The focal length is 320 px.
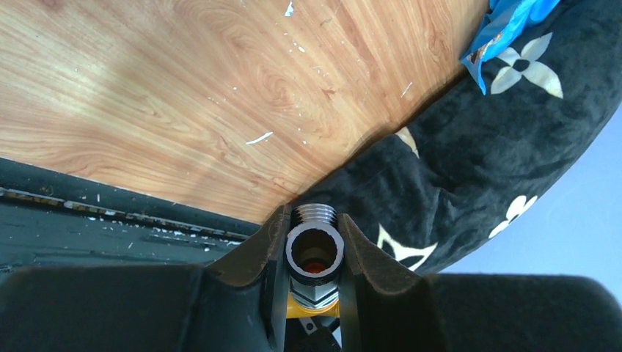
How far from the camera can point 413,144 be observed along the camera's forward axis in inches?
20.10

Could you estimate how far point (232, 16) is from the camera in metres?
0.26

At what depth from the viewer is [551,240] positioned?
2.307 feet

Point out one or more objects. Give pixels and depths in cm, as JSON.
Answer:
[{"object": "silver-grey fitting", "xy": [315, 248], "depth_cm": 12.9}]

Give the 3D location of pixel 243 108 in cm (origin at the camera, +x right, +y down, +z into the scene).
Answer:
(-7.4, -7.2, 32.1)

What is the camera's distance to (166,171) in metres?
0.31

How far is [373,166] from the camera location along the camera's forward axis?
0.48 metres

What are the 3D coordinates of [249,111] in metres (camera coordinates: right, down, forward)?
(-0.070, -0.070, 0.327)

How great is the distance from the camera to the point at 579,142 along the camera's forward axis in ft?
1.67

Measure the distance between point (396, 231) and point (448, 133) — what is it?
0.591 feet

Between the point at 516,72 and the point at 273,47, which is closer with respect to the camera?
the point at 273,47

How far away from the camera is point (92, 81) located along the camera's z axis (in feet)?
0.74

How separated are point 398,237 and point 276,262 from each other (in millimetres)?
397

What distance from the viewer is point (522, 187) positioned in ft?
1.65

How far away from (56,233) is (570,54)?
2.345ft

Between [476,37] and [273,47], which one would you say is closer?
[273,47]

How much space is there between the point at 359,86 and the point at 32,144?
333 millimetres

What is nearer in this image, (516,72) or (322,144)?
(322,144)
